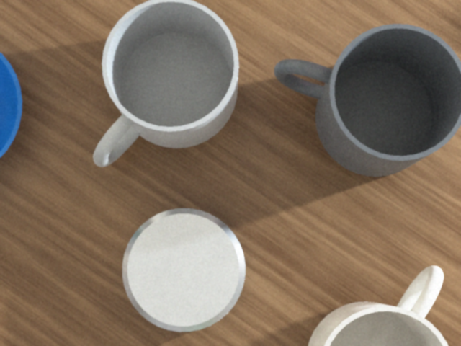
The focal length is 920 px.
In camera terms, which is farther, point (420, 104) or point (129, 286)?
point (420, 104)

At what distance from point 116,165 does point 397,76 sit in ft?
0.711

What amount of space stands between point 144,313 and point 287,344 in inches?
4.25

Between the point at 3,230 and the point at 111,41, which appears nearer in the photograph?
the point at 111,41

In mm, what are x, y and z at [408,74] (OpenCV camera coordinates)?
(131, -72, 681)

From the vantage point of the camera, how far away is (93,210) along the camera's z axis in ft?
2.211

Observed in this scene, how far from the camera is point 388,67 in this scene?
0.681 m

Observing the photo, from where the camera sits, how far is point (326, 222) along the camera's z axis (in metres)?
0.673

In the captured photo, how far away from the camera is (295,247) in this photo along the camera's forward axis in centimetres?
67.1

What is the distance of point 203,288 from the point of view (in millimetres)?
633

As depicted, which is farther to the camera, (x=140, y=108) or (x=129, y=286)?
(x=140, y=108)

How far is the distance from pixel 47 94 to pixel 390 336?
30.6cm

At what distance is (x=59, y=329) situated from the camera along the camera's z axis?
2.181ft

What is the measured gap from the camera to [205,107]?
678mm

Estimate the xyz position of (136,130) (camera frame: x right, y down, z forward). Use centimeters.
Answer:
(-6.7, -3.0, 65.5)

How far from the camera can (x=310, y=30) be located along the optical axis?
68.8 cm

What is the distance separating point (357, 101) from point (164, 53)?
14.6 cm

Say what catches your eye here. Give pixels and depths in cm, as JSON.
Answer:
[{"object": "mug", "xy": [168, 76], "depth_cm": 68.0}]
